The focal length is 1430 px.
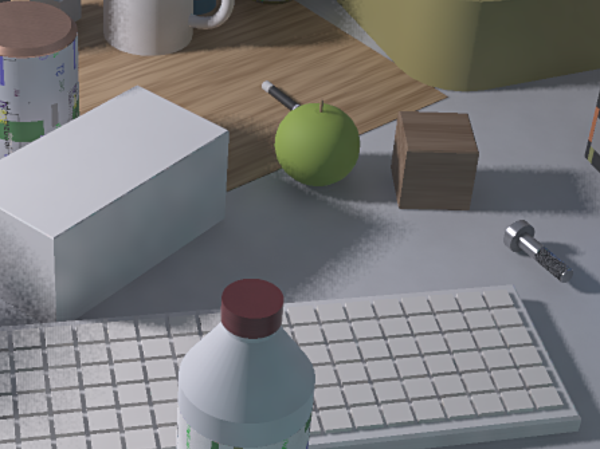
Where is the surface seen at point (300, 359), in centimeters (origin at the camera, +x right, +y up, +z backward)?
(0.0, -6.8, -71.4)

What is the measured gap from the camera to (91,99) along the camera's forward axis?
1127 mm

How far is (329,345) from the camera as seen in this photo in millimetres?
898

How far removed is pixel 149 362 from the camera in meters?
0.87

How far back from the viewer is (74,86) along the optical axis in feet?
3.32

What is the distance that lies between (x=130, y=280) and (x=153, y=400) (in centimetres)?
12.8

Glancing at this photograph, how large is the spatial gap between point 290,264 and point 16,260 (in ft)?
0.62

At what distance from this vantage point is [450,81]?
1.18 meters

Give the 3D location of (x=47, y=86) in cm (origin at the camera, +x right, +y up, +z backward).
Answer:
(-17.1, 9.4, -98.7)

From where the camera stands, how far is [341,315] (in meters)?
0.92

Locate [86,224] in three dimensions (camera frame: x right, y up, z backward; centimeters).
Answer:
(-13.0, 0.0, -88.5)

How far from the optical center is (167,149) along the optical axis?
947mm

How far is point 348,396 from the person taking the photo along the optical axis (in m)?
0.86

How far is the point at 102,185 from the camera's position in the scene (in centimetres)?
91.0
